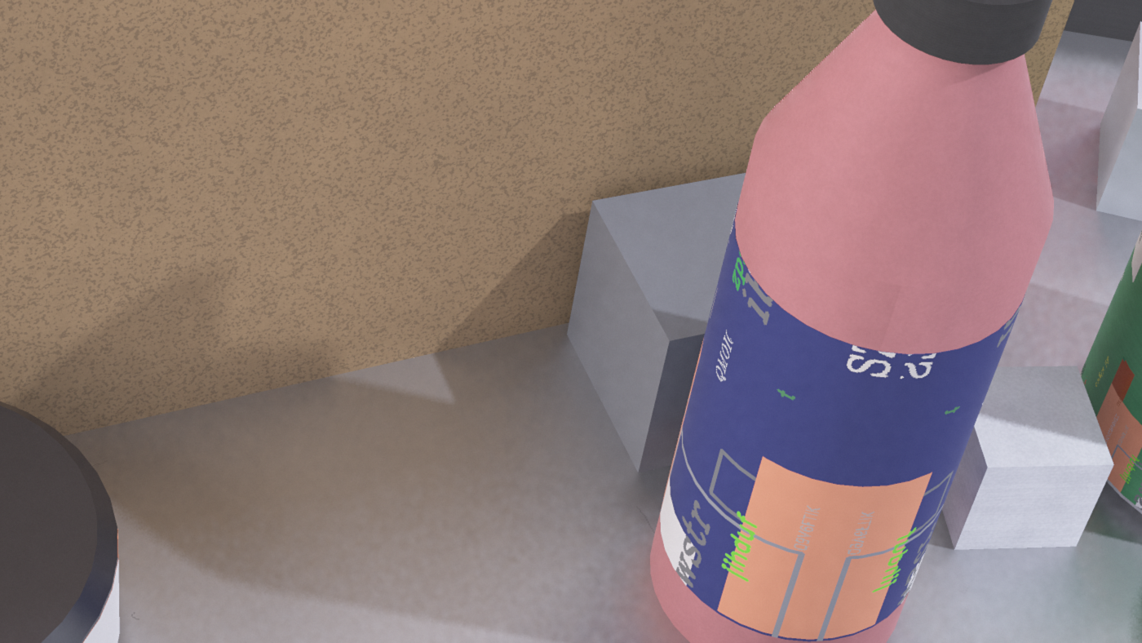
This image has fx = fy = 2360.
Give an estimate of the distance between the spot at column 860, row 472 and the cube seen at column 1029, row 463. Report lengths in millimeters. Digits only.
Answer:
78
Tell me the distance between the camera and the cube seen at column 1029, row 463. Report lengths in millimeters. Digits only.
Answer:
519
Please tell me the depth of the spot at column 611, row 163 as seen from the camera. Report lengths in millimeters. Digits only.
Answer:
535
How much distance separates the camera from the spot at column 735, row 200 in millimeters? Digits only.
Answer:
543
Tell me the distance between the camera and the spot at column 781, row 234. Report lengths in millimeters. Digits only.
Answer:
427
